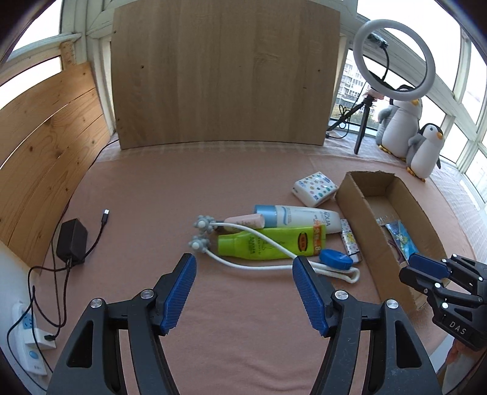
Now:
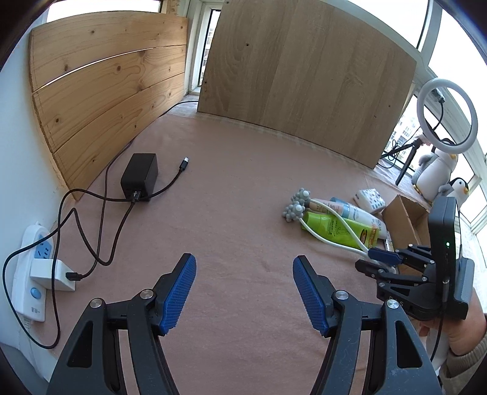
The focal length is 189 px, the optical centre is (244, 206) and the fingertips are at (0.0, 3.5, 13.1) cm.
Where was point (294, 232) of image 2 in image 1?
[210, 263]
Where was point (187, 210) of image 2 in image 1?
[111, 263]
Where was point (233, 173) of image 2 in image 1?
[148, 212]
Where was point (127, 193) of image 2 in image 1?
[64, 261]
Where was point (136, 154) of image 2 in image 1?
[63, 223]
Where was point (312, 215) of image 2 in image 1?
[223, 240]
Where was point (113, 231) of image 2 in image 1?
[62, 297]
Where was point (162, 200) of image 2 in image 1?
[93, 258]
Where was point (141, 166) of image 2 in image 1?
[66, 235]
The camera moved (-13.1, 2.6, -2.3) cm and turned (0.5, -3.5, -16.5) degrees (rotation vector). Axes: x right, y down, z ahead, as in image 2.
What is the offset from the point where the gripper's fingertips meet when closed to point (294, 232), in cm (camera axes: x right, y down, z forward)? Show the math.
Match in image 1: (210, 263)
Lens distortion: small
Without the rotation = (210, 263) rotated by (-0.5, 3.5, 16.5) degrees = (207, 254)
Shift in x = 207 - 294 = -87 px
Pixels from centre = 207 - 244 = -37 px
Depth = (focal length * move right - pixels from centre * move ahead) / shift = (189 * (-13.1) - (-37) * (-2.3)) / (-87) = (-2475.9 - 85.1) / (-87) = -2561 / (-87) = 29.4 cm
Right of the camera ≈ 8.1 cm
Down from the camera ≈ 4.2 cm
From the fingertips = (right, down, depth) - fingertips = (8.1, 4.2, 29.4) - (0.0, 3.5, 13.1) = (8.1, 0.7, 16.3) cm
Is that point where the fingertips would close? no
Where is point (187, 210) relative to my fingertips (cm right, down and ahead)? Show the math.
Match in image 1: (111, 263)
Lens distortion: too large to triangulate
Estimated depth ≈ 27.0 cm
Right of the camera ≈ -8.3 cm
Down from the camera ≈ 0.5 cm
From the fingertips = (right, down, depth) - fingertips = (-8.3, 0.5, 27.0) - (0.0, 3.5, 13.1) = (-8.3, -3.0, 13.9) cm
Is that point where the fingertips would close? no
